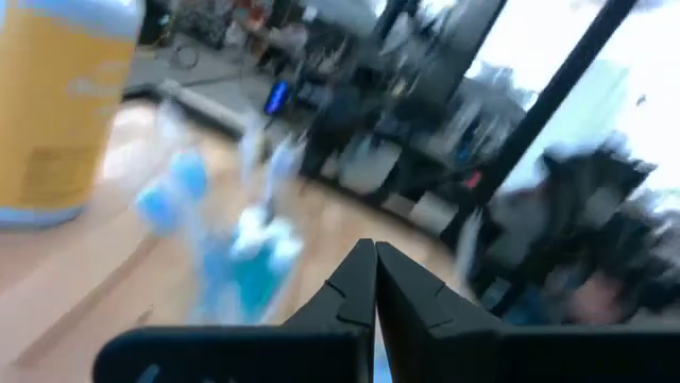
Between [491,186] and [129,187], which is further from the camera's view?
[491,186]

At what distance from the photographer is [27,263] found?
0.260m

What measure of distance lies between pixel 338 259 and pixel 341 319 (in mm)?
435

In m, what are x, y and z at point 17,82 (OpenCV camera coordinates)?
(-0.219, -0.075, 0.229)

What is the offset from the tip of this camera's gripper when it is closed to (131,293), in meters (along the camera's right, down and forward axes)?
(-0.186, 0.063, 0.173)

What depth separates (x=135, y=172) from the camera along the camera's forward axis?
1.380 feet

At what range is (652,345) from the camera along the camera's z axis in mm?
35

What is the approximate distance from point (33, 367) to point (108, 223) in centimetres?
15.0

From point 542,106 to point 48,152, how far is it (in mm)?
684

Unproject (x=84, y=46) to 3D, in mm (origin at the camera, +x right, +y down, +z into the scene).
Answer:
(-178, -101, 235)

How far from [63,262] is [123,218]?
7.8 cm

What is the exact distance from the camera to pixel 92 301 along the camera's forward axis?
26.1 centimetres

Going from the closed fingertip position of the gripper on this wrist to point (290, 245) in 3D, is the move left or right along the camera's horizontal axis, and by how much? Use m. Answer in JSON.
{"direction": "left", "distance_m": 0.056}

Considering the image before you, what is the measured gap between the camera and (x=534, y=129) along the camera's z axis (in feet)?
2.036

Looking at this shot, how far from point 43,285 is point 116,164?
0.200 meters

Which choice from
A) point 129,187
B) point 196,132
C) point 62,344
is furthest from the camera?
point 196,132

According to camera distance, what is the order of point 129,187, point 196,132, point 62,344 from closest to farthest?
point 62,344 < point 129,187 < point 196,132

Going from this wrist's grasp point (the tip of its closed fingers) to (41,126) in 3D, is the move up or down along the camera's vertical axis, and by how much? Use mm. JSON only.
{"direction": "up", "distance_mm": 68}

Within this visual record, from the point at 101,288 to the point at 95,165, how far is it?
0.353 ft

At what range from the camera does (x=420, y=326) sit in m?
0.061

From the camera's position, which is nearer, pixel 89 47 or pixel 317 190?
pixel 89 47

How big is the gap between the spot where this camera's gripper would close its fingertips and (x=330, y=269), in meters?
0.358

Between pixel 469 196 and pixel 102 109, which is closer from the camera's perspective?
pixel 102 109

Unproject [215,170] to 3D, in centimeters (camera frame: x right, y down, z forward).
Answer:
(-19.6, -3.5, 52.7)

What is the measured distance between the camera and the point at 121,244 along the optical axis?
1.049ft

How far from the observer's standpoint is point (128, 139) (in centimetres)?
47.5

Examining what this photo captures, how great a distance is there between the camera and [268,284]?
297mm
